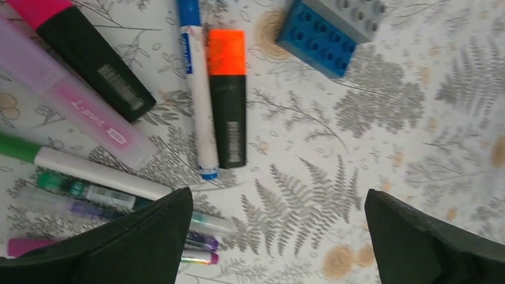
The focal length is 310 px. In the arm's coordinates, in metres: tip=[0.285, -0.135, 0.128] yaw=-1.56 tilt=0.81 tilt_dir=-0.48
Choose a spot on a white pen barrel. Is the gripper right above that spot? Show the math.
White pen barrel: at (51, 159)
Going straight down, the gripper lands at: (222, 161)
Gap right in the picture ≈ -0.111 m
Gap up in the picture ≈ 0.010 m
Picture right, in the arm's axes = (cos(yaw), sin(yaw)) = (cos(-1.56), sin(-1.56)) = (0.011, -1.000)
Picture up, in the arm's axes = (-sin(yaw), cos(yaw)) = (1.000, 0.011)
Move = gap right × picture right + gap up × picture up = -0.111 × (0.011, -1.000) + 0.010 × (1.000, 0.011) = (0.009, 0.111) m
New position = tip + move = (0.285, -0.135) + (0.009, 0.111) = (0.294, -0.024) m
Distance to move = √(0.009² + 0.111²) = 0.111 m
Lined up (within 0.02 m)? 0.111 ≥ 0.02, so no
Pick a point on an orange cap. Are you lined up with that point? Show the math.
Orange cap: at (226, 39)
Going straight down, the gripper lands at: (222, 161)
Gap right in the picture ≈ 0.004 m
Gap up in the picture ≈ 0.092 m
Picture right, in the arm's axes = (cos(yaw), sin(yaw)) = (cos(-1.56), sin(-1.56)) = (0.011, -1.000)
Picture up, in the arm's axes = (-sin(yaw), cos(yaw)) = (1.000, 0.011)
Move = gap right × picture right + gap up × picture up = 0.004 × (0.011, -1.000) + 0.092 × (1.000, 0.011) = (0.092, -0.003) m
New position = tip + move = (0.285, -0.135) + (0.092, -0.003) = (0.377, -0.138) m
Distance to move = √(0.092² + (-0.003)²) = 0.092 m
Lined up (within 0.02 m)? 0.092 ≥ 0.02, so no
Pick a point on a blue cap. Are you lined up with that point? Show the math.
Blue cap: at (185, 13)
Going straight down, the gripper lands at: (222, 161)
Gap right in the picture ≈ -0.024 m
Gap up in the picture ≈ 0.106 m
Picture right, in the arm's axes = (cos(yaw), sin(yaw)) = (cos(-1.56), sin(-1.56)) = (0.011, -1.000)
Picture up, in the arm's axes = (-sin(yaw), cos(yaw)) = (1.000, 0.011)
Move = gap right × picture right + gap up × picture up = -0.024 × (0.011, -1.000) + 0.106 × (1.000, 0.011) = (0.106, 0.025) m
New position = tip + move = (0.285, -0.135) + (0.106, 0.025) = (0.391, -0.110) m
Distance to move = √(0.106² + 0.025²) = 0.109 m
Lined up (within 0.02 m)? 0.109 ≥ 0.02, so no
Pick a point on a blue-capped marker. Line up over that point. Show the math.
Blue-capped marker: at (195, 63)
Going straight down, the gripper lands at: (222, 161)
Gap right in the picture ≈ -0.019 m
Gap up in the picture ≈ 0.073 m
Picture right, in the arm's axes = (cos(yaw), sin(yaw)) = (cos(-1.56), sin(-1.56)) = (0.011, -1.000)
Picture up, in the arm's axes = (-sin(yaw), cos(yaw)) = (1.000, 0.011)
Move = gap right × picture right + gap up × picture up = -0.019 × (0.011, -1.000) + 0.073 × (1.000, 0.011) = (0.073, 0.020) m
New position = tip + move = (0.285, -0.135) + (0.073, 0.020) = (0.358, -0.115) m
Distance to move = √(0.073² + 0.020²) = 0.076 m
Lined up already (within 0.02 m)? 0.076 ≥ 0.02, so no
